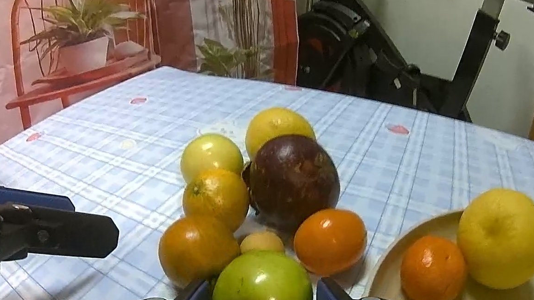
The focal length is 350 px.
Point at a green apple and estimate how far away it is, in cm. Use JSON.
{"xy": [262, 296], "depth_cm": 12.5}
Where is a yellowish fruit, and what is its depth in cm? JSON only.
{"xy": [502, 236], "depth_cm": 13.8}
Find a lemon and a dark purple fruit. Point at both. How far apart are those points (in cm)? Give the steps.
Lemon: pixel (272, 123), depth ≈ 24.7 cm
Dark purple fruit: pixel (295, 181), depth ≈ 19.6 cm
Difference across the image ≈ 4.7 cm
Depth difference = 24.7 - 19.6 = 5.1 cm
Straight-line distance = √(difference across the image² + depth difference²) = √(4.7² + 5.1²) = 6.9 cm
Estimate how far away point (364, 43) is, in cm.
104.0
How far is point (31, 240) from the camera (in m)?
0.107
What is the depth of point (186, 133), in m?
0.359
